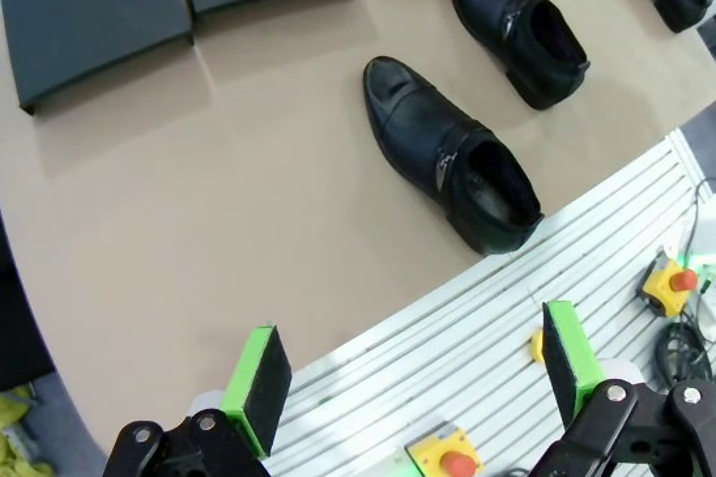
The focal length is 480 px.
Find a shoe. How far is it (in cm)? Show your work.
Position in the image: (444, 150)
Opposite edges: (414, 183), (477, 122)
Span in the image = √((477 - 414)² + (183 - 122)²) = 88 px
Real span ≈ 9.6 cm
Depth = focal length × real span / span in the image = 480 × 9.6 / 88 = 52.4 cm
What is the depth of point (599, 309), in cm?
74.2
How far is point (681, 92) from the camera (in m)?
0.755
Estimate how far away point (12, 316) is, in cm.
70.5
